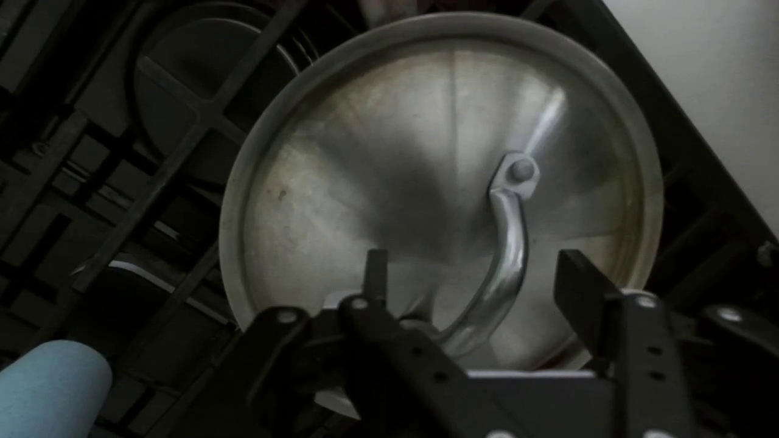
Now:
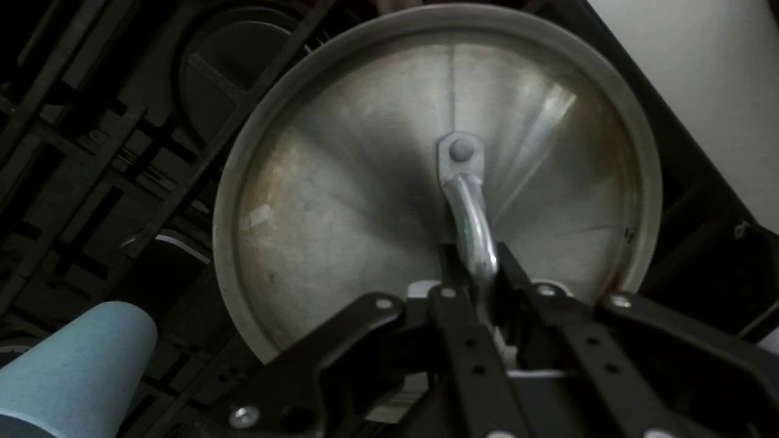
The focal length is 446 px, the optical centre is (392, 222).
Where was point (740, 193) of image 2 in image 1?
[764, 210]
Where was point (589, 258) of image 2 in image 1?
hidden
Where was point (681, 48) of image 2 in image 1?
[704, 51]
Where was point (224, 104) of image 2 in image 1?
[186, 114]
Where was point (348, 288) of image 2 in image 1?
hidden
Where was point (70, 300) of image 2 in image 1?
[16, 334]
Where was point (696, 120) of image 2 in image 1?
[718, 131]
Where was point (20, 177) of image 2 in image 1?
out of view
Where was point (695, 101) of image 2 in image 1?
[717, 110]
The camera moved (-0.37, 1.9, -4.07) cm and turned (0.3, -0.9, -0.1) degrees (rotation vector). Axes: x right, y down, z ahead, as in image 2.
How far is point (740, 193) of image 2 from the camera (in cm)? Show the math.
Same point in image 1: (764, 210)
Lens distortion: small
Without the rotation = (764, 210) rotated by (-0.3, 0.9, 0.1) degrees = (776, 213)
Disparity in x = 776 - 740 = 36 px
Pixels from centre = 776 - 392 = 384 px
Depth = (focal length * move right - pixels from centre * move ahead) / disparity = (446 * (-0.37) - 384 * (-4.07)) / 36 = (-165.02 - (-1562.88)) / 36 = 1397.86 / 36 = 38.8 cm
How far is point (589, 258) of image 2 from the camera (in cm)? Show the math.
Same point in image 1: hidden, so can't triangulate
Depth ~ 21.0 cm
